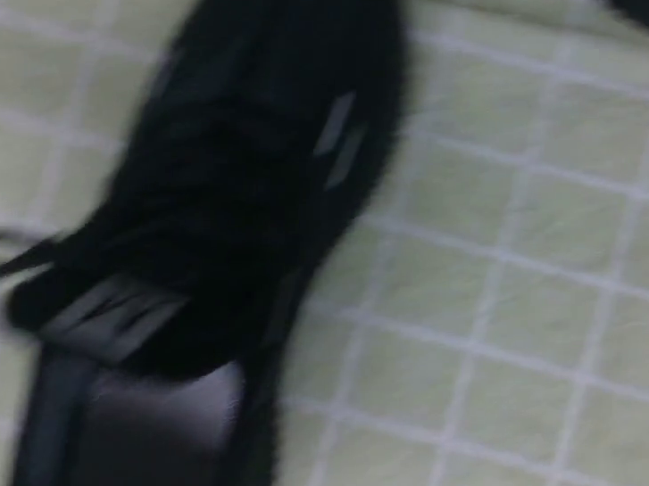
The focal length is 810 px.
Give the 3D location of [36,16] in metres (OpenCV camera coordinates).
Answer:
(-0.125, -0.099, 0.376)

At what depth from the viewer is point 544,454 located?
33.7 centimetres

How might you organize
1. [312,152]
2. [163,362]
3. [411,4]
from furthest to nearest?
[411,4] > [312,152] > [163,362]

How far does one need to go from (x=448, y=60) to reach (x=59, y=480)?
0.226 m

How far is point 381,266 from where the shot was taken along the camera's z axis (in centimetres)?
34.9

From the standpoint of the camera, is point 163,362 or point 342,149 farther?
point 342,149

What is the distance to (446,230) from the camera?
0.346 meters

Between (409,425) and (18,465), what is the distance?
0.150 meters

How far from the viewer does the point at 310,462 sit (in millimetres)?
347

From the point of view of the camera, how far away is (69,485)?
0.302 m

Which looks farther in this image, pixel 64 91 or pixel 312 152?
pixel 64 91

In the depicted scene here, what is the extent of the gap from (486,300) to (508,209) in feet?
0.134

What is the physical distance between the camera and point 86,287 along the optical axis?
0.248m

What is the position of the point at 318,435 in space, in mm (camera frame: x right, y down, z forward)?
(-3, 83, 348)

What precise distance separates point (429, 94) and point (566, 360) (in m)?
0.130

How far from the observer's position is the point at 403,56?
339 millimetres

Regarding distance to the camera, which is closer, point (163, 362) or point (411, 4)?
point (163, 362)

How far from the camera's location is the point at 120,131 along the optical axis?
0.365m

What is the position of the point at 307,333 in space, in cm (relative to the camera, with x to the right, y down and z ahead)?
(-0.7, 3.9, 35.1)

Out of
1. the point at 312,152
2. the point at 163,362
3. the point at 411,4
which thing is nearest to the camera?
the point at 163,362

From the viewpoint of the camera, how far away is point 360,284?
34.9 centimetres

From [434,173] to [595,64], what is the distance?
85mm

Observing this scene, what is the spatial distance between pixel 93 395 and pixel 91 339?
88 mm
